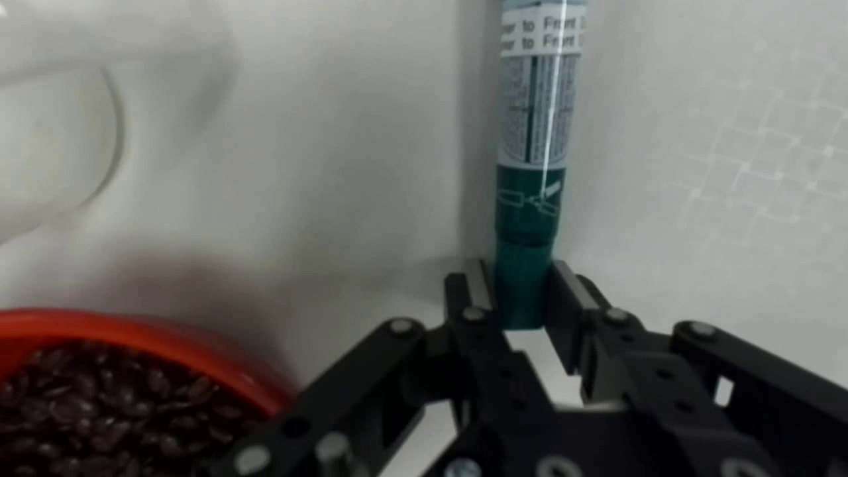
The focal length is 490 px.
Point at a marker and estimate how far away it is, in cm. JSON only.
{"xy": [535, 126], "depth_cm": 13.3}
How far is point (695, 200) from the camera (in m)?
0.159
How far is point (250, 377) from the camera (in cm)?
11.4
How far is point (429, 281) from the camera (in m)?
0.166
